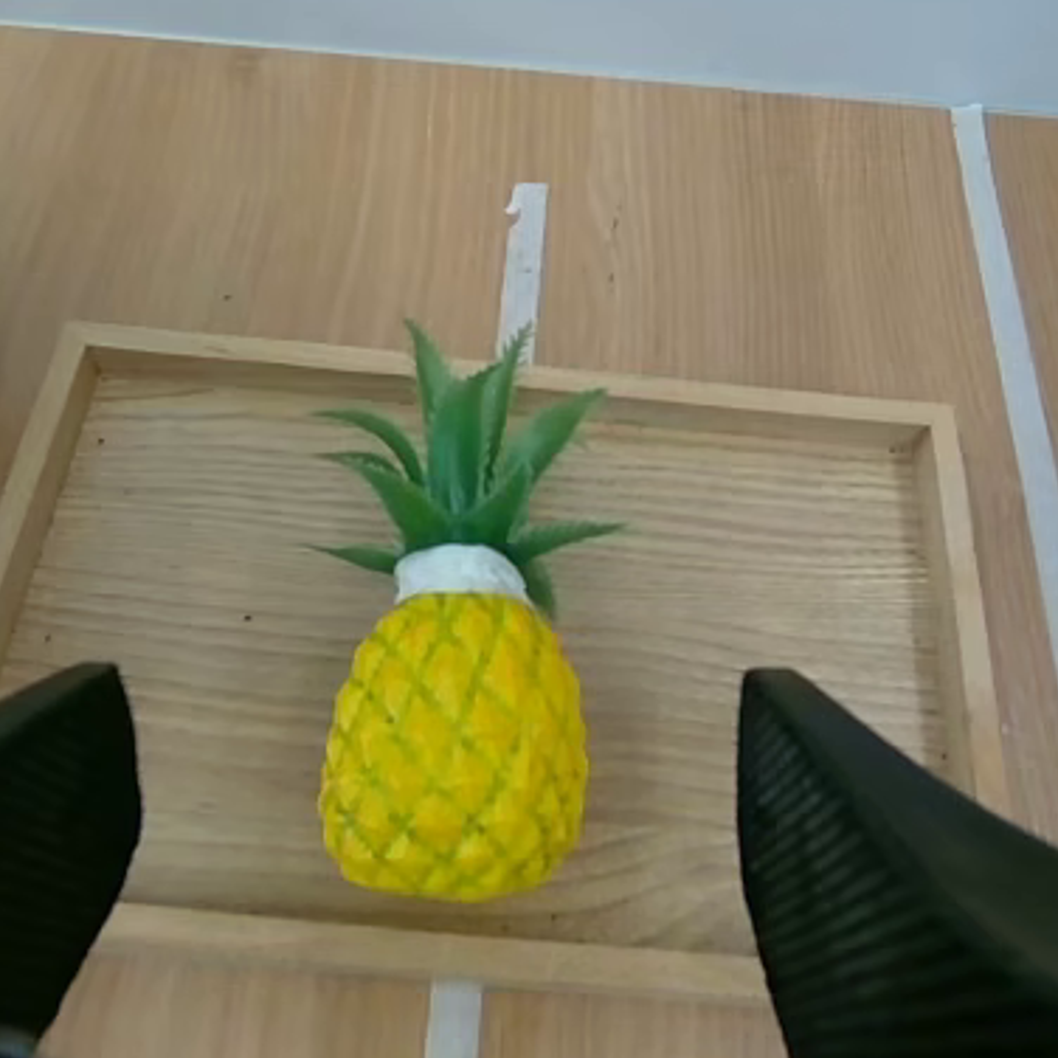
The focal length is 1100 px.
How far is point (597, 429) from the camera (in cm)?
32.3
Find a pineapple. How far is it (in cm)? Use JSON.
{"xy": [454, 775], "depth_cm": 21.4}
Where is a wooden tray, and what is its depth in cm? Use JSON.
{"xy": [797, 521], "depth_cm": 31.2}
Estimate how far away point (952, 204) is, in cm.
39.1
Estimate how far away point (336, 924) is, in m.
0.24
